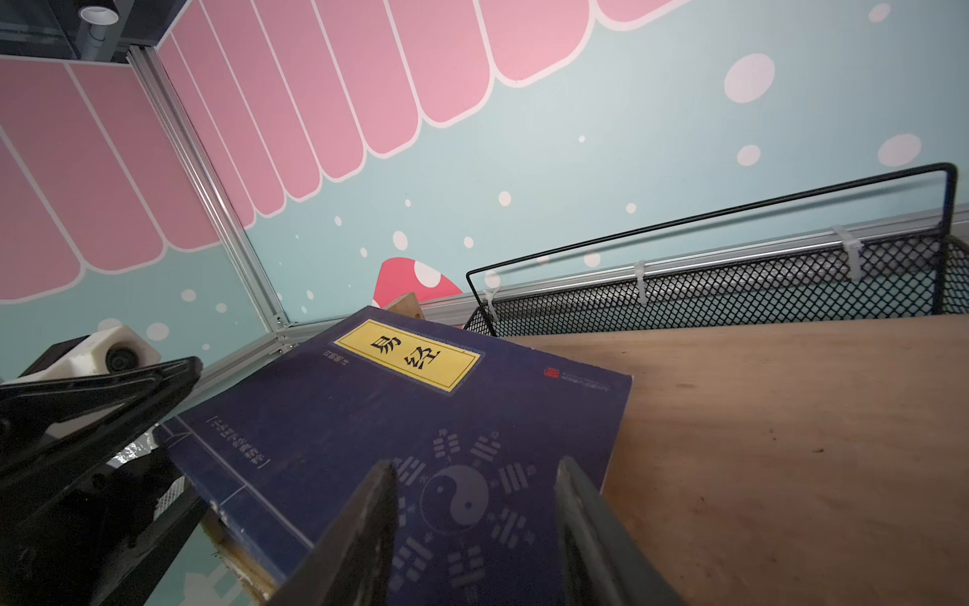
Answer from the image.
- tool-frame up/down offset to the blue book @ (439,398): down 4 cm
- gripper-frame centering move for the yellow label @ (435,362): left 2 cm; down 4 cm
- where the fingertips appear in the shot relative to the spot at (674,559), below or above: above
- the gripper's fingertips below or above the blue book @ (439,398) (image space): below
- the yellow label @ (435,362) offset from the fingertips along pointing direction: 10 cm
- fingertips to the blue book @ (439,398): 8 cm
